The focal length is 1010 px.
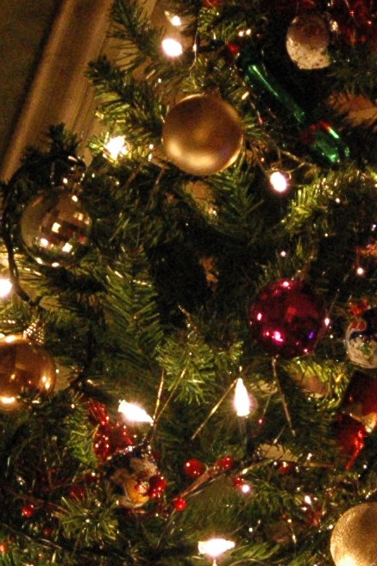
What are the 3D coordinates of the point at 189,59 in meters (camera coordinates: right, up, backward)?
(0.00, 0.28, -1.29)

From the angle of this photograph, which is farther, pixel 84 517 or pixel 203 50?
pixel 203 50

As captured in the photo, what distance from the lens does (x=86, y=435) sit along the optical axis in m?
1.10

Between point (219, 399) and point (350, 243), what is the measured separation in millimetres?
235

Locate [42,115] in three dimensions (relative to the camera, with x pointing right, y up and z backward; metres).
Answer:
(-0.26, 0.30, -1.83)

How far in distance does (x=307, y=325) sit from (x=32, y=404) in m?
0.31

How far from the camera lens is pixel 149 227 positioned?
117 centimetres

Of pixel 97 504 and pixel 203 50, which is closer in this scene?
pixel 97 504

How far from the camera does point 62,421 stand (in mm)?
1120

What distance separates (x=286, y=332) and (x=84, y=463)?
0.27 metres

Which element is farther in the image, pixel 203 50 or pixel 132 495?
pixel 203 50

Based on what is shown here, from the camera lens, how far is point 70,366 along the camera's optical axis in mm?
1228

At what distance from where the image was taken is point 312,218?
1156mm

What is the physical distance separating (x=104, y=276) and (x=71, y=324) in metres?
0.11

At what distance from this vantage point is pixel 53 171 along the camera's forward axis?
3.89 feet

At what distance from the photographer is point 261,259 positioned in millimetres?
1203

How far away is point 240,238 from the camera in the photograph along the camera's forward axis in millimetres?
1195

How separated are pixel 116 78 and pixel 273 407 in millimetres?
432

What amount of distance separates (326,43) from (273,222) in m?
0.22

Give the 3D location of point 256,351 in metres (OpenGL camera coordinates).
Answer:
(0.08, -0.08, -1.11)

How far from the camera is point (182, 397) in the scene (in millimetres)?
1156
